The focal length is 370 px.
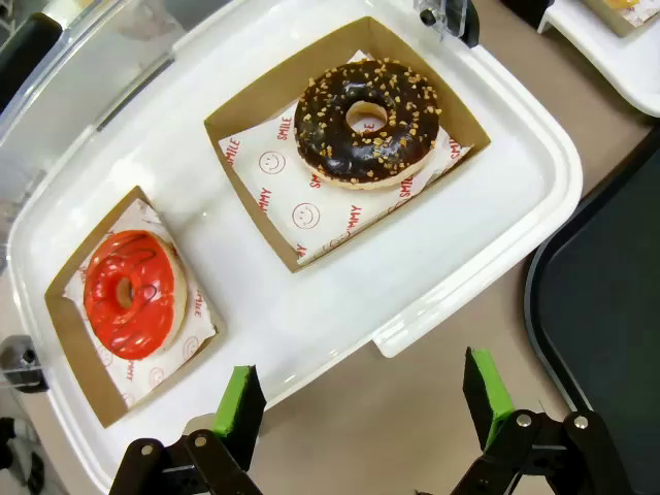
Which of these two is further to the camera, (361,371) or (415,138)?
(361,371)

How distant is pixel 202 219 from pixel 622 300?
310 mm

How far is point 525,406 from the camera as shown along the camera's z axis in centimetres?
20.8

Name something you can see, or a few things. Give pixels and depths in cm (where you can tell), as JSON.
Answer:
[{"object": "smooth white plastic tray", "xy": [485, 221], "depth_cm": 22.3}, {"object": "chocolate donut", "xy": [368, 123]}, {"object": "red donut", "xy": [132, 294], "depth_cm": 24.6}, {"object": "small brown box", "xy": [459, 118], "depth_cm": 21.8}]

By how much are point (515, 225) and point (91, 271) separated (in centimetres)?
29.4

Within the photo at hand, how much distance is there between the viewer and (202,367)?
0.249m

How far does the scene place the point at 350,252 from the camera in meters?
0.239

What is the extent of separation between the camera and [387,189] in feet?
0.780

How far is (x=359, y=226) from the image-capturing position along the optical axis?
23.5 cm

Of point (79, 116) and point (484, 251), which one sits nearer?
point (484, 251)

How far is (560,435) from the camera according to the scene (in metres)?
0.088

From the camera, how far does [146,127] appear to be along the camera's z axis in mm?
292

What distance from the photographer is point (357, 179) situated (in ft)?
0.703

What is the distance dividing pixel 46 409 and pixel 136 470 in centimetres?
33.3

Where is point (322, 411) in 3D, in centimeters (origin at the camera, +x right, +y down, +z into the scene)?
(-0.5, 10.6, 23.5)

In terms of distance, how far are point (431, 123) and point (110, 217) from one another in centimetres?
23.7

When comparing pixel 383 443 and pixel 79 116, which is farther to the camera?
pixel 79 116

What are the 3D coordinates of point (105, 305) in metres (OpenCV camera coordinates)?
(-0.161, 0.038, 0.234)
